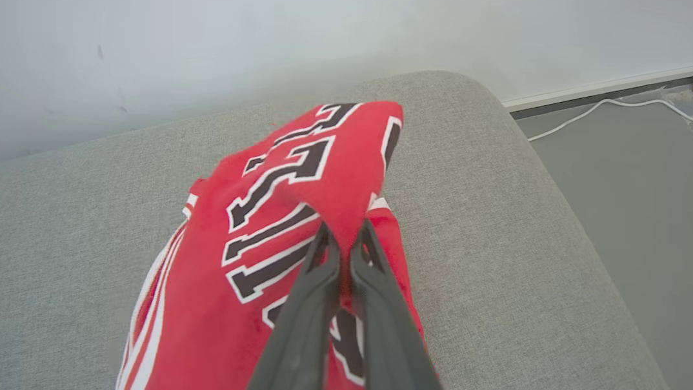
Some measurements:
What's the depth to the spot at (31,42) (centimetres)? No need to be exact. Roughly 34 cm
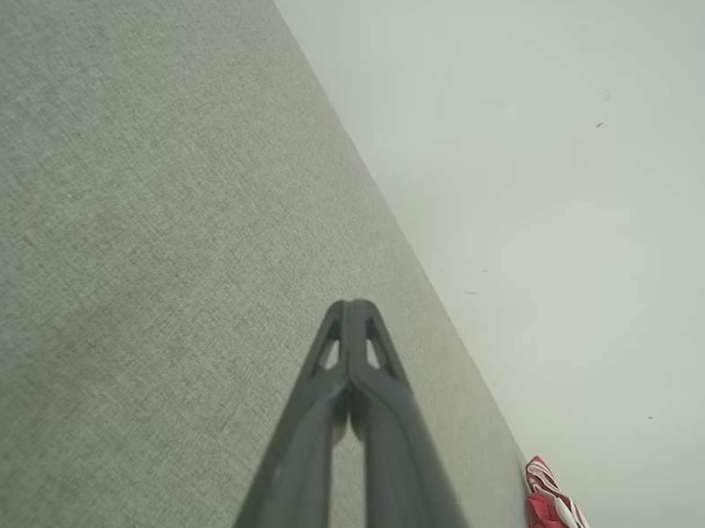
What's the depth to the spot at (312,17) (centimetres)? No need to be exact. Roughly 53 cm
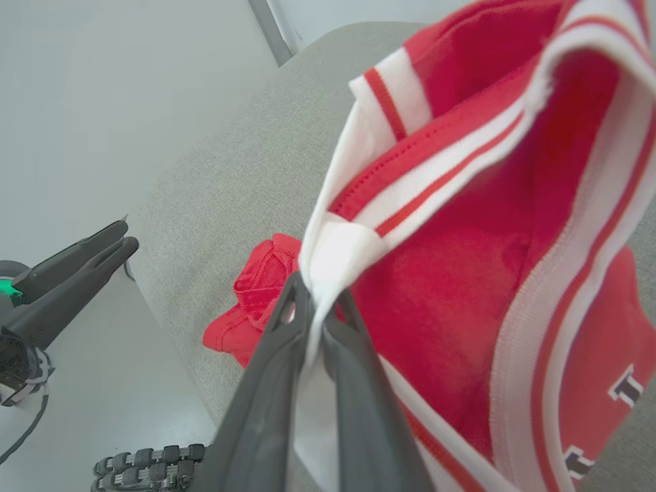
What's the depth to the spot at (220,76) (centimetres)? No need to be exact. Roughly 83 cm
